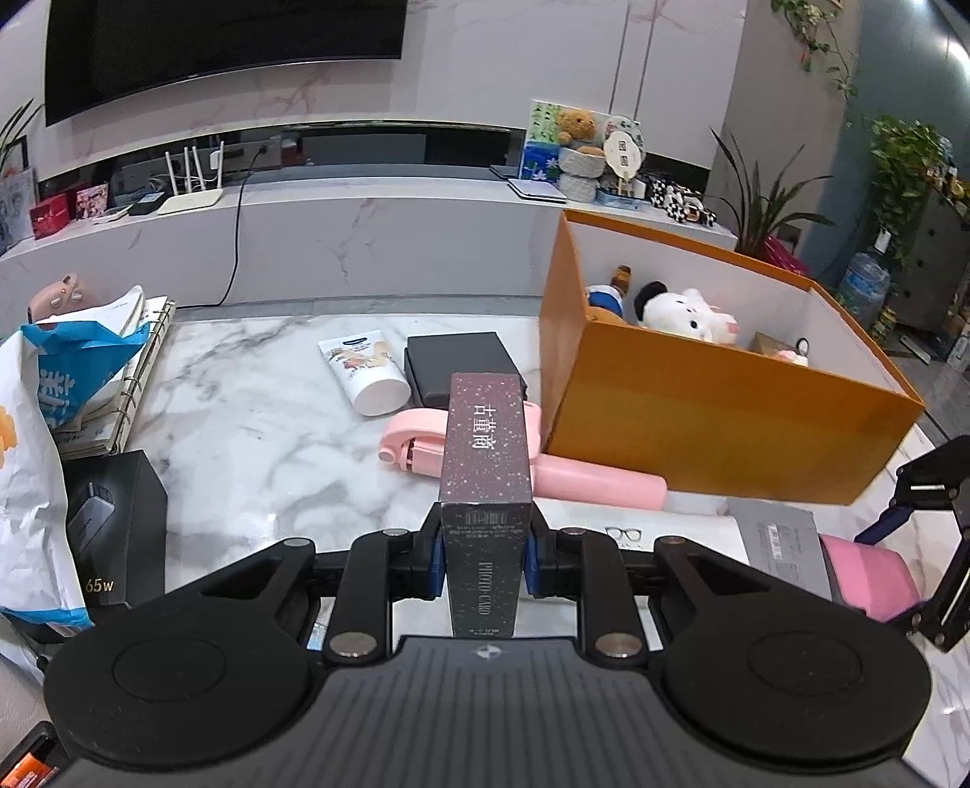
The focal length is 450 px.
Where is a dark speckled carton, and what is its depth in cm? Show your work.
Position in the image: (488, 460)
Opposite edges: (441, 506), (531, 506)
Apparent size = 531 − 441 = 90 px
Real size ≈ 2.1 cm
Depth = focal length × real size ÷ apparent size = 450 × 2.1 ÷ 90 = 10.5 cm
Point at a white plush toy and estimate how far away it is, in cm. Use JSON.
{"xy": [685, 312], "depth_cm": 36.1}
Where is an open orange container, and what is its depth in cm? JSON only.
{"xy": [715, 424], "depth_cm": 24.6}
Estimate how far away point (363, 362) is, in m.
0.321
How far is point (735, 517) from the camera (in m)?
0.257
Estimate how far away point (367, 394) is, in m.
0.300
